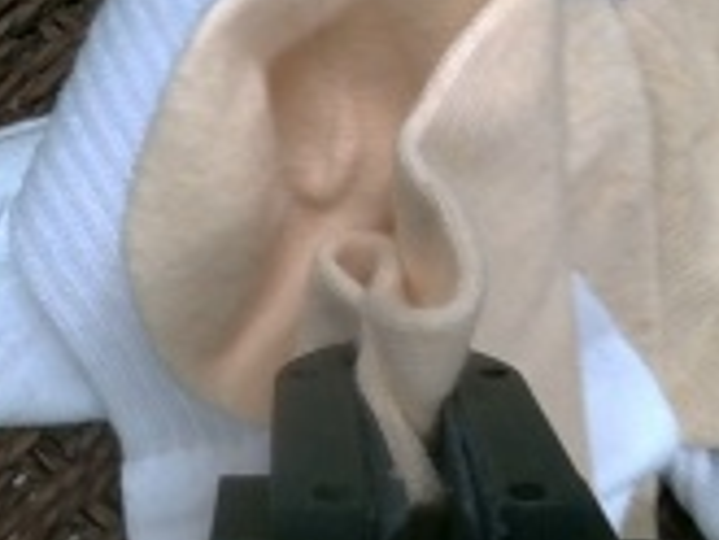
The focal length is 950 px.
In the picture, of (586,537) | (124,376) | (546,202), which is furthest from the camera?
(124,376)

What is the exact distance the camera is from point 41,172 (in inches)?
5.01

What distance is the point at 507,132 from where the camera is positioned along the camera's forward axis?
8.7 cm

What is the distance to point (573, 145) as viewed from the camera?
5.51 inches

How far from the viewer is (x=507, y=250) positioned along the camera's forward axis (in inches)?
3.78

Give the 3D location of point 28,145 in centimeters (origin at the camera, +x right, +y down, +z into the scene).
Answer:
(-4.9, -1.8, 13.9)

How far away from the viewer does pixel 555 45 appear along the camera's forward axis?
87 millimetres

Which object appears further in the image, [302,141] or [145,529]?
[145,529]

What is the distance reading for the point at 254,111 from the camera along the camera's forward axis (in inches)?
3.36

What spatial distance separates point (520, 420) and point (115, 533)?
8.4 cm

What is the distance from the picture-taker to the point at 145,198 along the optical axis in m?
0.084

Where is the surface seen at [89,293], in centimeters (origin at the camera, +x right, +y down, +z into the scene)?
(-3.7, 0.3, 12.8)

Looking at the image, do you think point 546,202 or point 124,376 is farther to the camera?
point 124,376

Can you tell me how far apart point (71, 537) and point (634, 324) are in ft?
0.314

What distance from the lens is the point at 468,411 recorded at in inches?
3.55

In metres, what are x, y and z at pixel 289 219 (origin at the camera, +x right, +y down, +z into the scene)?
(-0.007, -0.005, 0.092)

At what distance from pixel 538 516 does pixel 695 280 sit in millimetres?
96

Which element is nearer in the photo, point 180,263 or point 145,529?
point 180,263

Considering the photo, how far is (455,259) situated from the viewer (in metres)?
0.086

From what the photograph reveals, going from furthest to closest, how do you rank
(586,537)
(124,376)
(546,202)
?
(124,376)
(546,202)
(586,537)

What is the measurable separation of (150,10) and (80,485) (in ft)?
0.241

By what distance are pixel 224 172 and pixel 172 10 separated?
0.172 ft
